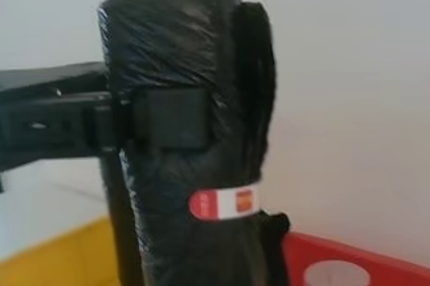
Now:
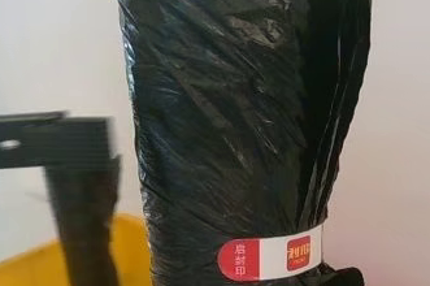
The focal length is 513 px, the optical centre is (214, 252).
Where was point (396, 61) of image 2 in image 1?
[363, 53]
